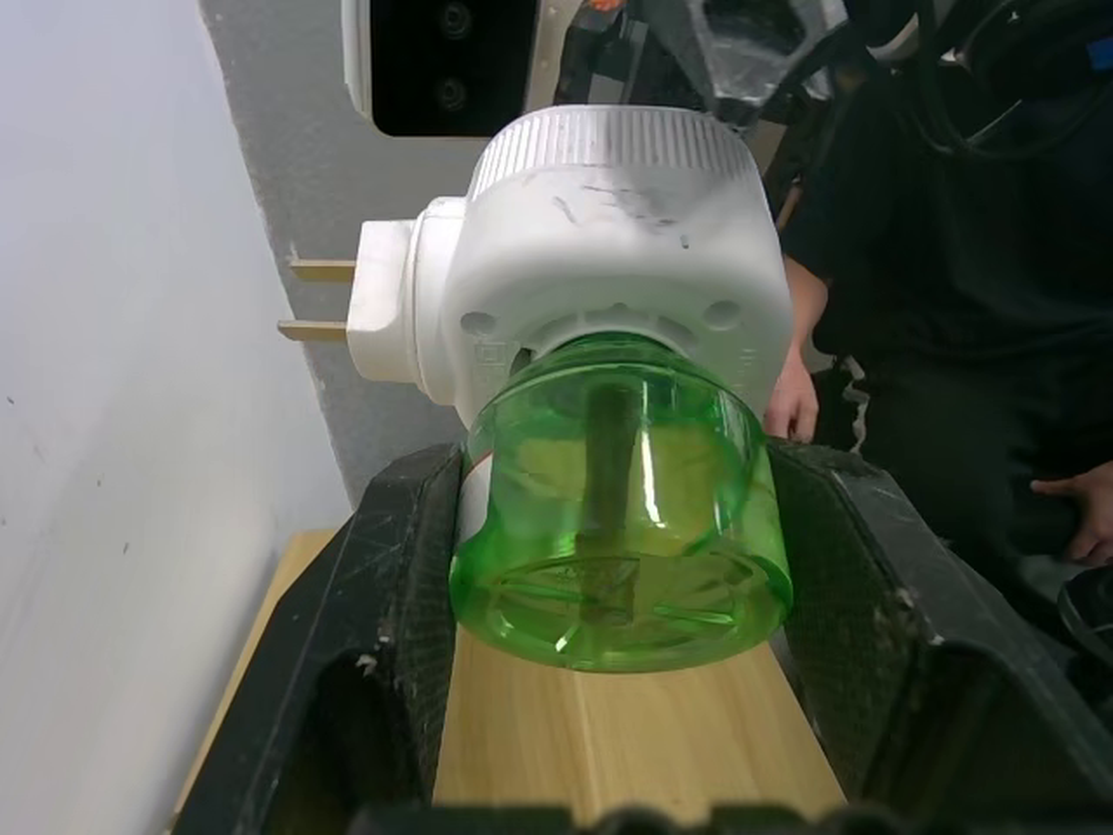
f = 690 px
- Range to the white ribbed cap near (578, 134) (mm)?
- around 100 millimetres
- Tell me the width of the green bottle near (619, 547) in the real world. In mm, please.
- around 37 millimetres
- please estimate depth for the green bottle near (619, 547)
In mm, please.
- around 69 millimetres
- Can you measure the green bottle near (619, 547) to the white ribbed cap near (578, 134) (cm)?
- around 6.2 centimetres
